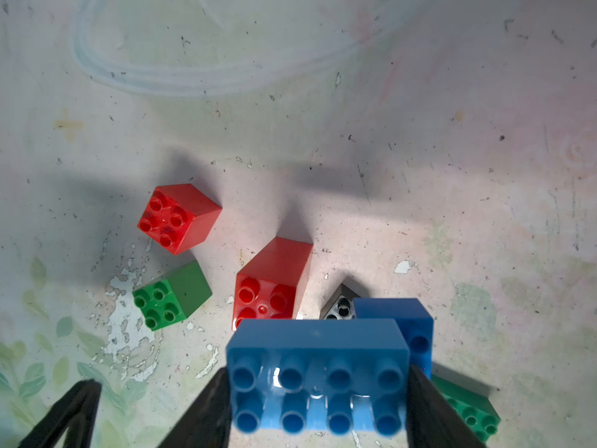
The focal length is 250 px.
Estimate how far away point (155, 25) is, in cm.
19.1
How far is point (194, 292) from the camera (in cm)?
20.3
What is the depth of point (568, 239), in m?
0.183
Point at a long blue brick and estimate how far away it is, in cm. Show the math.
Location: (309, 370)
Edges: (230, 377), (407, 377)
Size in pixels = 407 - 230 = 177 px
Actual size ≈ 5.4 cm
Depth = focal length * actual size / size in pixels = 250 * 5.4 / 177 = 7.6 cm
